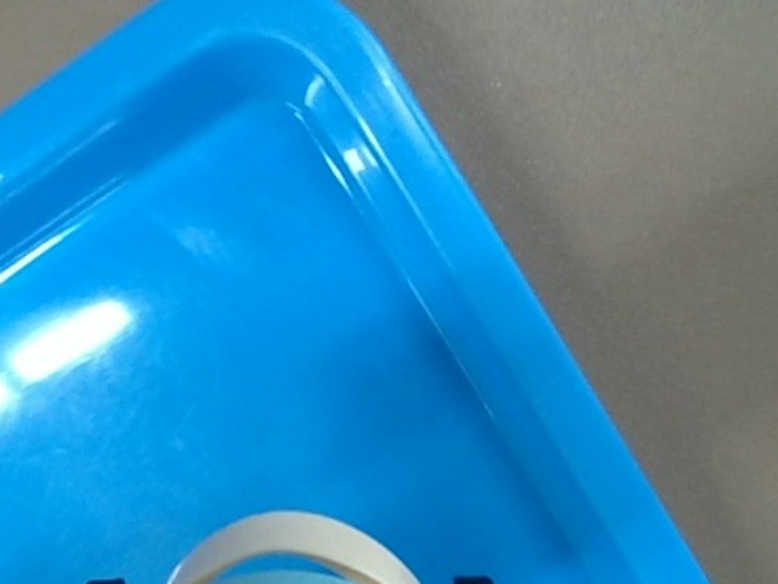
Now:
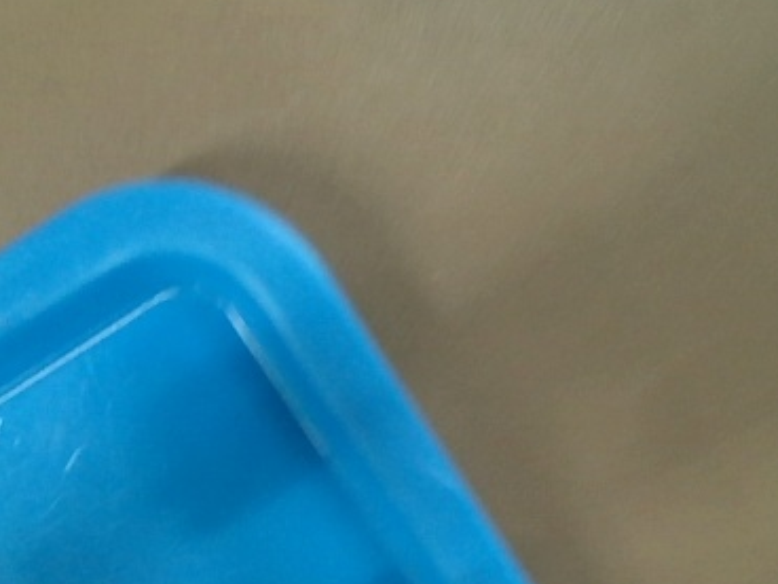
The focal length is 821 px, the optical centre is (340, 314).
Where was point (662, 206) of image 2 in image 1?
[728, 19]
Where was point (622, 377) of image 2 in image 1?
[684, 191]
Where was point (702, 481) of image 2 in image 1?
[766, 298]
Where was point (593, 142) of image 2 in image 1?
out of view
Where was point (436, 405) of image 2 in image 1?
[500, 214]
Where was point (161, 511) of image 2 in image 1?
[245, 307]
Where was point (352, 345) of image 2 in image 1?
[413, 125]
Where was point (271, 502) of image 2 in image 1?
[344, 302]
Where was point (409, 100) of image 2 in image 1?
out of view
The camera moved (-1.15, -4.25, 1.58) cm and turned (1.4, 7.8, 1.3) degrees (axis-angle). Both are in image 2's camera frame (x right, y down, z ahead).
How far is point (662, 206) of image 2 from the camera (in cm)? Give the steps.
In image 1: (728, 19)
Lens distortion: small
With the camera's turn undone = (728, 19) rotated by (-1.4, -7.8, -1.3) degrees = (590, 49)
Shift in y = 49 − 206 = -157 px
Pixels from centre = 49 − 314 = -265 px
Depth = (focal length × move down − pixels from centre × move ahead) / shift = (821 × (-4.25) − (-265) × 1.58) / (-157) = (-3489.25 − (-418.7)) / (-157) = -3070.55 / (-157) = 19.6 cm
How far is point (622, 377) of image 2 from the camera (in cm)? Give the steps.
In image 1: (684, 191)
Lens distortion: small
With the camera's turn undone = (684, 191) rotated by (-1.4, -7.8, -1.3) degrees = (556, 210)
Shift in y = 210 − 377 = -167 px
Pixels from centre = 210 − 314 = -104 px
Depth = (focal length × move down − pixels from centre × move ahead) / shift = (821 × (-4.25) − (-104) × 1.58) / (-167) = (-3489.25 − (-164.32)) / (-167) = -3324.93 / (-167) = 19.9 cm
